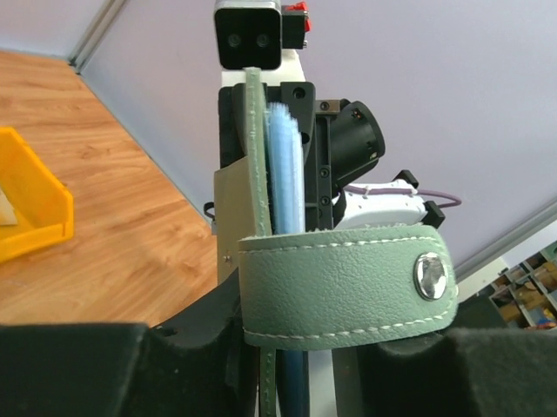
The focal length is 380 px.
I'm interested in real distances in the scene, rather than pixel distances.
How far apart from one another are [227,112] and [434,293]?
19.8 cm

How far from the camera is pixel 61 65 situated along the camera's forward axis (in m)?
0.907

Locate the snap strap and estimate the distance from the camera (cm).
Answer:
(345, 281), 6.6 cm

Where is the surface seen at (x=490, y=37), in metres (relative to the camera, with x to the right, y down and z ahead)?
(0.417, -0.337, 0.710)

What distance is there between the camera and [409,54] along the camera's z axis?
76.4 cm

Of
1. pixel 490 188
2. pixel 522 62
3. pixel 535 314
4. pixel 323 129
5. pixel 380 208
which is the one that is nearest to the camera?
pixel 323 129

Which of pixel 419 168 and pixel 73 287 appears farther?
pixel 419 168

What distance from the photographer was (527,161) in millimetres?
743

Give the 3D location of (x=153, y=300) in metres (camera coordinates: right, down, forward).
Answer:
(-0.212, 0.157, 0.653)

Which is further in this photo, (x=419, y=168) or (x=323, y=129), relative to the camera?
(x=419, y=168)

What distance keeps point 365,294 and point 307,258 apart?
12mm

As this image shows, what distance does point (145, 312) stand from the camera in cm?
62.5

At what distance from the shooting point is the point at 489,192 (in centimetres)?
78.1

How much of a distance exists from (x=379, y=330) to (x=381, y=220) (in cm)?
41.0

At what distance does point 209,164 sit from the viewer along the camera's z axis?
0.971 m

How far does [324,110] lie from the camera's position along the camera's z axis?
25.6 centimetres

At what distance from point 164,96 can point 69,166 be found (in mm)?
334

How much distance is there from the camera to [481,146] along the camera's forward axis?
76.3 centimetres
